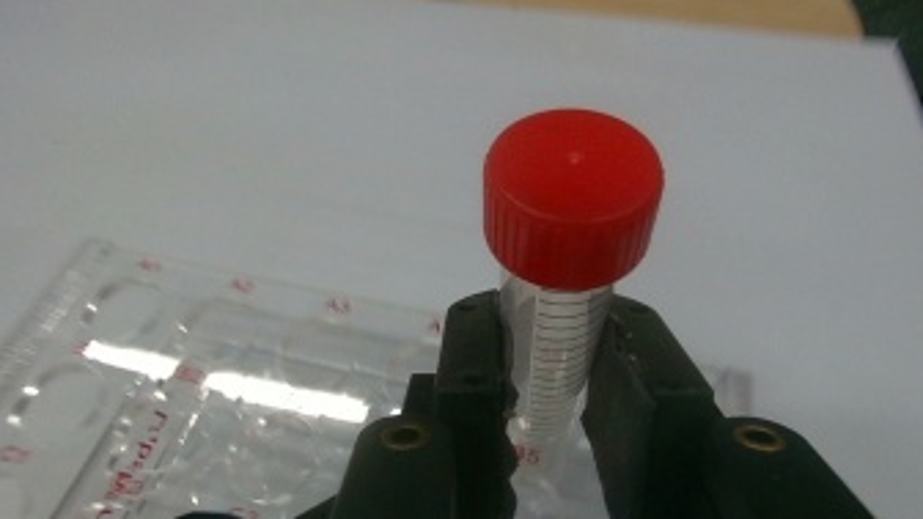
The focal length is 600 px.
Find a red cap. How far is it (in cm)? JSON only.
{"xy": [572, 163], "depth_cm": 5.7}
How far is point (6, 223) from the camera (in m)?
0.240
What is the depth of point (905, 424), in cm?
19.2
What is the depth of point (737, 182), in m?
0.252
